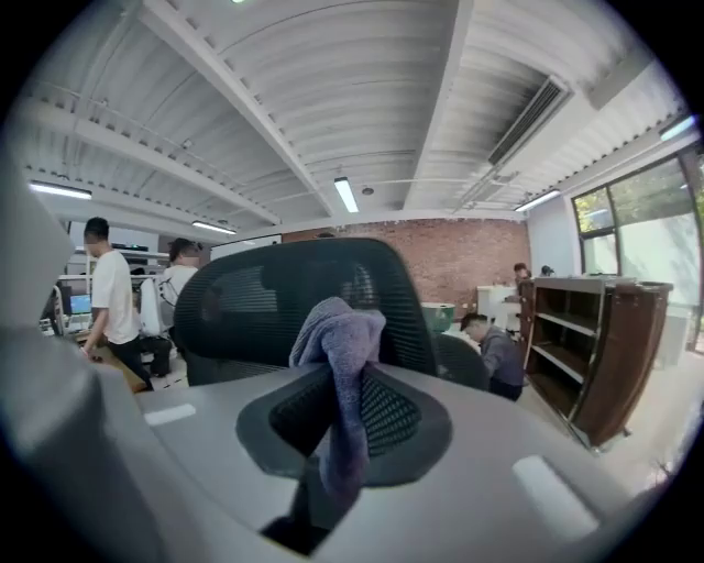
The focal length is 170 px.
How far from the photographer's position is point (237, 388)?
54 millimetres

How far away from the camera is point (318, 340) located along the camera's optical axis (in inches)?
3.85

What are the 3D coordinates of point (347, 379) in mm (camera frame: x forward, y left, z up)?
(89, 2, -62)

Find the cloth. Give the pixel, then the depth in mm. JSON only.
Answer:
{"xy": [341, 345], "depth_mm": 94}

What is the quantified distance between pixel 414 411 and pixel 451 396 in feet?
0.059

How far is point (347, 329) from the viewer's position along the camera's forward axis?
0.318 ft

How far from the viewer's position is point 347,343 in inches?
3.73

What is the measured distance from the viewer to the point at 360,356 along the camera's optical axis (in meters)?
0.094

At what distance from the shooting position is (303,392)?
65mm

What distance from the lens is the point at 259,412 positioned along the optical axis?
44mm

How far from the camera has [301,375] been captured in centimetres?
7.8

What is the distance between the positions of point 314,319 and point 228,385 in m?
0.059

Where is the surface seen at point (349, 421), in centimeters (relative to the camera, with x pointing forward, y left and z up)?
(8.5, 0.1, -9.2)

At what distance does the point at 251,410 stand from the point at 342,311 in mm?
71

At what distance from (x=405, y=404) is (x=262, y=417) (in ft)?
0.180
